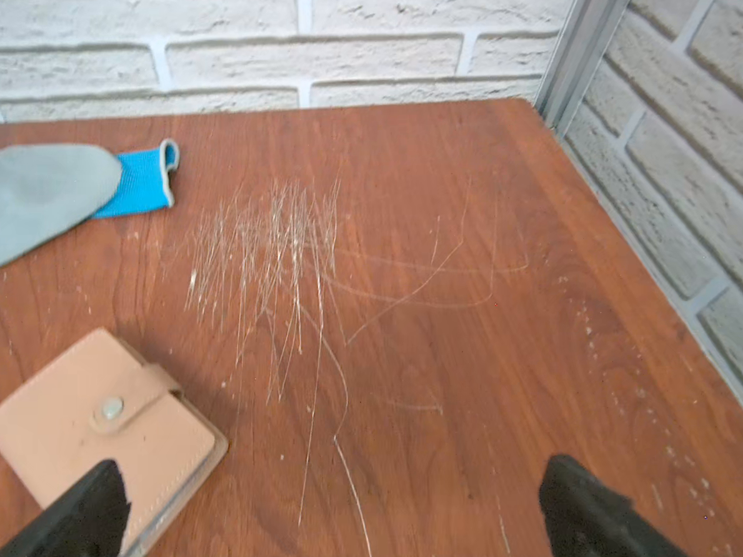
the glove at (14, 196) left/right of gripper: Left
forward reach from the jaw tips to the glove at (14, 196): 25.6 cm
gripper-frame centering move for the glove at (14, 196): Left by 25.0 cm, down by 3.5 cm
